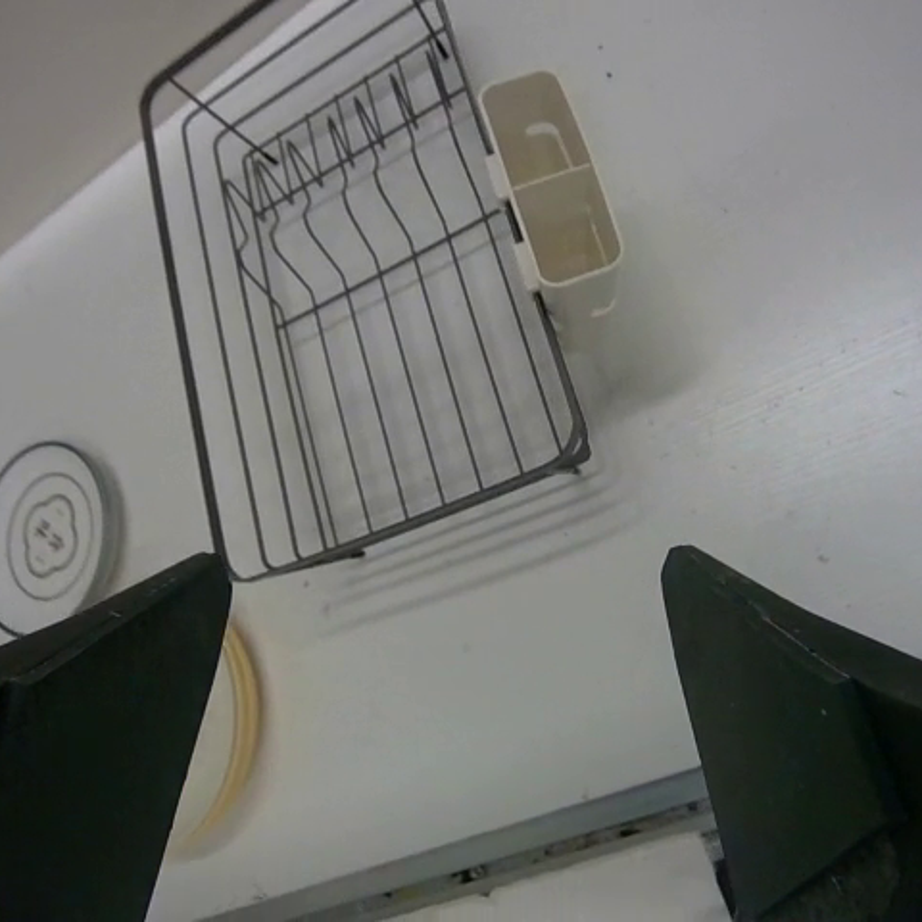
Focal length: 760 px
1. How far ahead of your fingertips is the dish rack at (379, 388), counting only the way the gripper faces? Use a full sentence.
Measured along the approach axis, the fingertips are short of the dish rack at (379, 388) by 13.2 inches.
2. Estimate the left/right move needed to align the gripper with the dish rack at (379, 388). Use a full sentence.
Seen from the wrist camera, the dish rack at (379, 388) is offset from the fingertips by 2.4 inches left.
